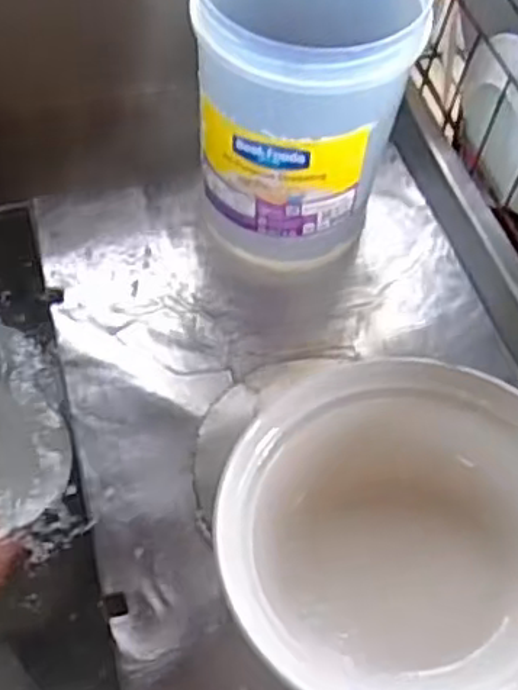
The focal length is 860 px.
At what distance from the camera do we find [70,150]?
785mm

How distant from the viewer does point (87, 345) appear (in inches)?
25.75

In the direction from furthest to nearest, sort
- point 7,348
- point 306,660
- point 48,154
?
point 48,154 > point 7,348 > point 306,660

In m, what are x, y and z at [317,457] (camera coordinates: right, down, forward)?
(0.037, 0.073, 0.565)

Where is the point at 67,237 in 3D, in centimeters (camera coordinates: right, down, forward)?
(-16.1, -9.1, 70.7)

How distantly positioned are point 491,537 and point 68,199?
0.433 metres

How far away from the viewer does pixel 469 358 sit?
681mm

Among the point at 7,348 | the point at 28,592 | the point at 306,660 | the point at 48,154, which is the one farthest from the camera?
the point at 48,154

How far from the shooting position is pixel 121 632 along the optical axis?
53.8 centimetres

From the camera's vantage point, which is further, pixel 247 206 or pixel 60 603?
pixel 247 206

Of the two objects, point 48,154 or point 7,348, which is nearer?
point 7,348

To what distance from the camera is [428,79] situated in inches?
31.82

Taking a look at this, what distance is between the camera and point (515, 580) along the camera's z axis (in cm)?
53.9

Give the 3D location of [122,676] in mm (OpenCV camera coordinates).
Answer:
(-84, 202, 523)

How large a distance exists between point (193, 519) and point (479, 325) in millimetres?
284

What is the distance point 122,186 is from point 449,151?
0.952 feet

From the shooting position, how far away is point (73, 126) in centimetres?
81.2

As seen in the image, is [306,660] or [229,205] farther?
[229,205]

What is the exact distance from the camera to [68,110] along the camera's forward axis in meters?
0.827

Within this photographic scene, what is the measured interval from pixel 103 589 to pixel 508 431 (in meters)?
0.276

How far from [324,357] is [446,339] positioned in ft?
0.327

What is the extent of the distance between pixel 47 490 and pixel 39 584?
0.067 metres

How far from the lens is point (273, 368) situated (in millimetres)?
662
